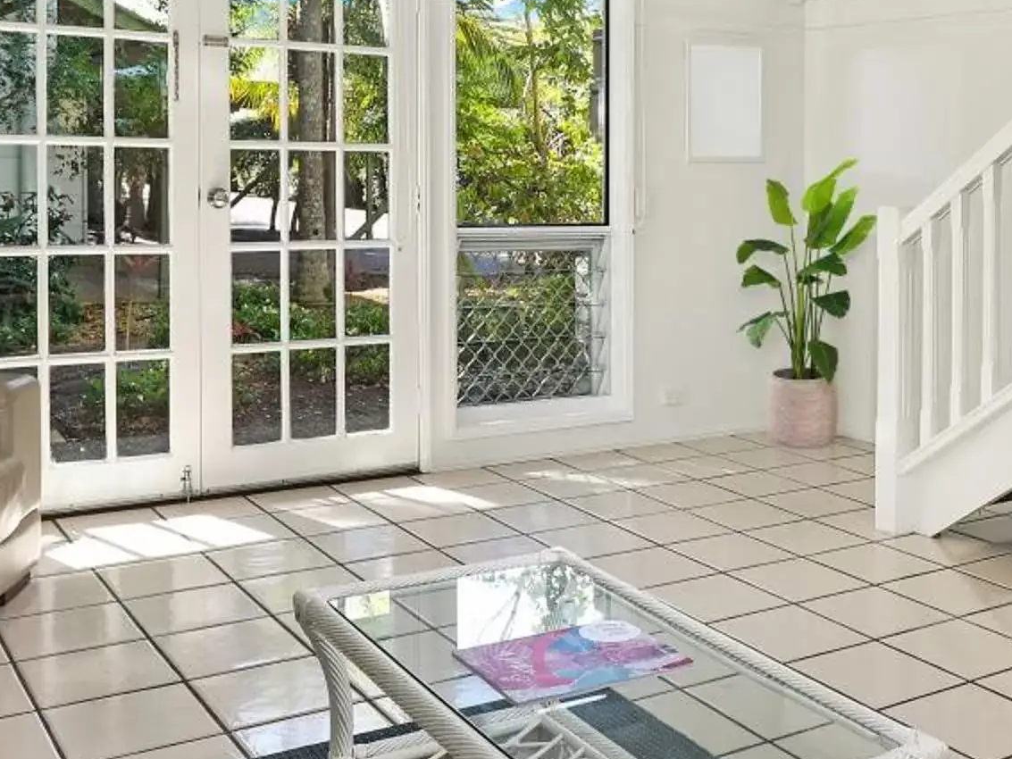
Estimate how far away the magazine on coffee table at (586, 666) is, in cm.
220.7
